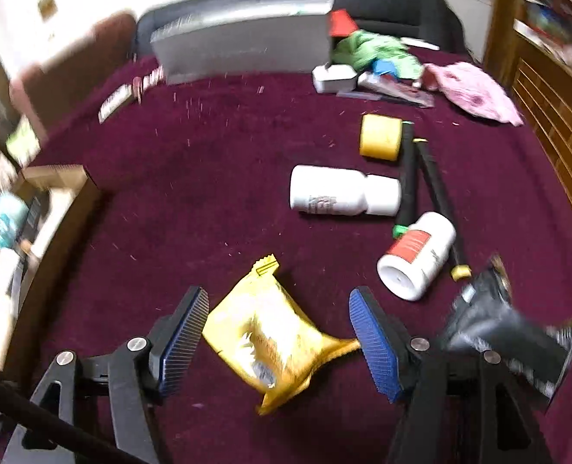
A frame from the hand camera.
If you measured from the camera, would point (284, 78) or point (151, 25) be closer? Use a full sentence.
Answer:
From the camera's viewpoint, the closer of point (284, 78) and point (151, 25) is point (284, 78).
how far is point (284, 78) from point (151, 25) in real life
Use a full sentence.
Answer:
The actual distance between point (151, 25) and point (284, 78) is close to 143.8 cm.
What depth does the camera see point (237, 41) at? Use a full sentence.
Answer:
Looking through the camera, point (237, 41) is about 31.6 cm away.
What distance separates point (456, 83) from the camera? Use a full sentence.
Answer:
In this image, the depth of point (456, 83) is roughly 26.0 cm.
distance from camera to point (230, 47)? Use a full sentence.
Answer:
Point (230, 47) sits 32.6 cm from the camera.
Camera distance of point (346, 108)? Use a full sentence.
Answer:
From the lens, point (346, 108) is about 29.2 cm away.
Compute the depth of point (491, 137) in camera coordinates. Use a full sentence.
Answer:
In this image, the depth of point (491, 137) is roughly 24.8 cm.
